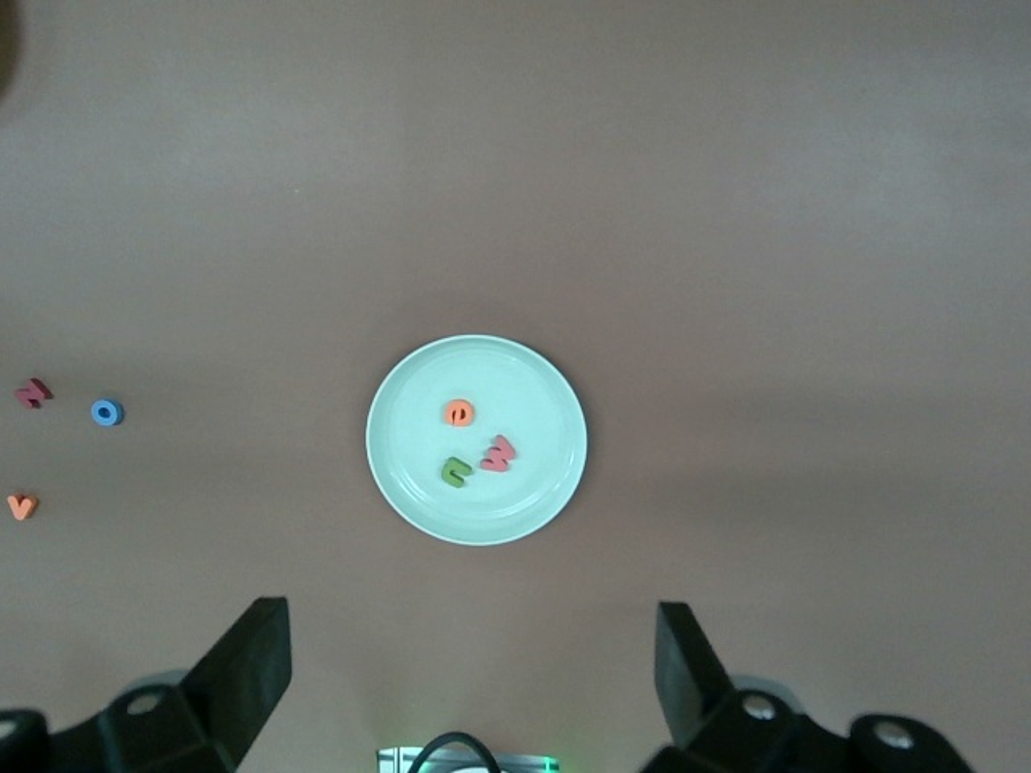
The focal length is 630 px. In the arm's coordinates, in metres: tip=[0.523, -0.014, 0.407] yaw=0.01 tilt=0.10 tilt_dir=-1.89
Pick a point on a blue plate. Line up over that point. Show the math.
Blue plate: at (524, 401)
Spot straight below the gripper: (517, 361)
Error right in the image: about 0.006 m
Error up in the image: about -0.039 m
Image right, in the arm's axes = (cos(yaw), sin(yaw)) = (cos(0.01), sin(0.01)) = (1.000, 0.010)
Image up, in the arm's axes = (-sin(yaw), cos(yaw)) = (-0.010, 1.000)
Move = error right * image right + error up * image up = 0.006 * (1.000, 0.010) + (-0.039) * (-0.010, 1.000) = (0.006, -0.039) m
Goal = tip + move = (0.523, -0.014) + (0.006, -0.039) = (0.529, -0.053) m
Distance to move = sqrt(0.006^2 + (-0.039)^2) = 0.039 m
Lined up before the move (within 0.02 m)? 0.039 >= 0.02, so no
